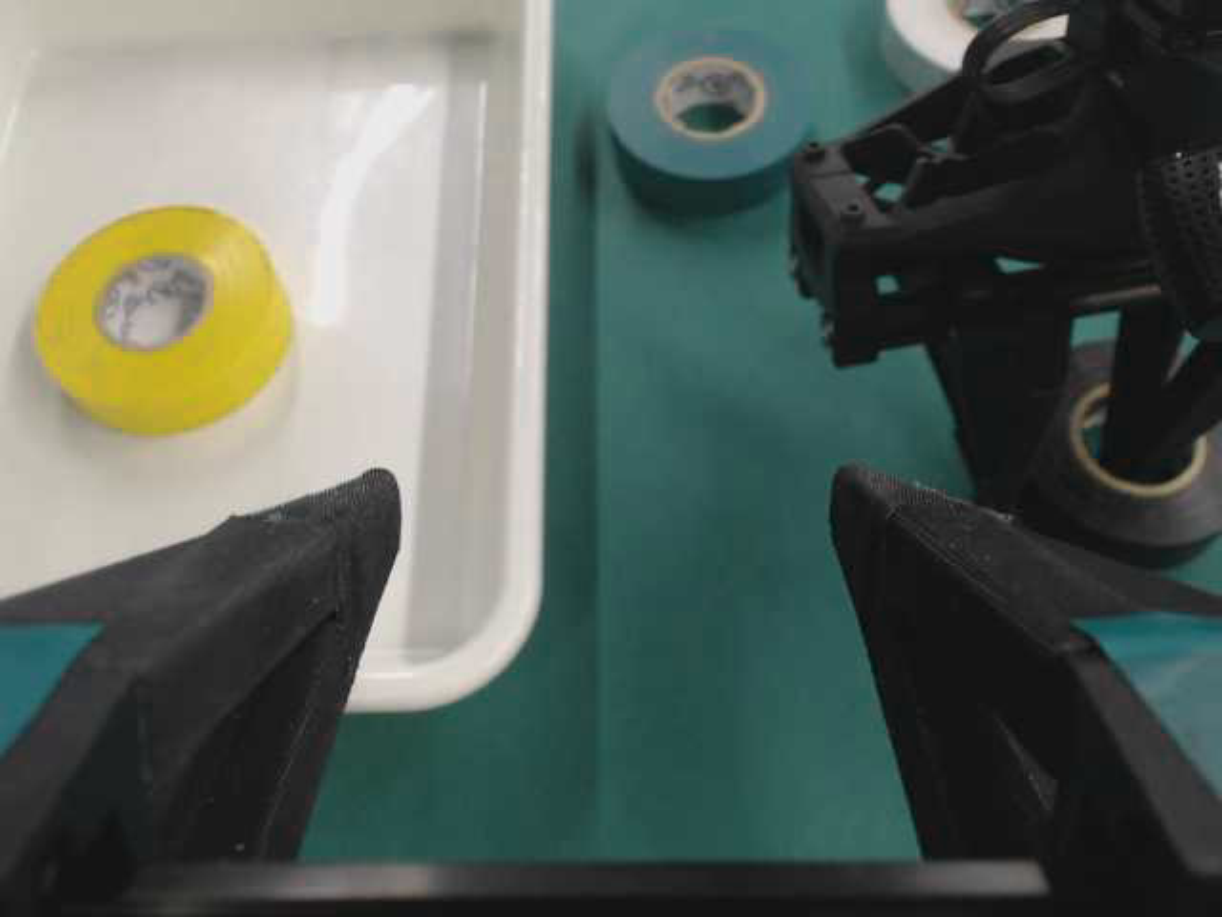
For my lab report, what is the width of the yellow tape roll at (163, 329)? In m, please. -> 0.072
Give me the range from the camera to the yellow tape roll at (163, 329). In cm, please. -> 38.7
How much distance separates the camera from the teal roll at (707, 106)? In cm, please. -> 42.6
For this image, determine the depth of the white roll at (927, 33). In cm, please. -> 42.0
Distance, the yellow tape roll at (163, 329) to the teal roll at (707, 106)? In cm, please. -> 19.9
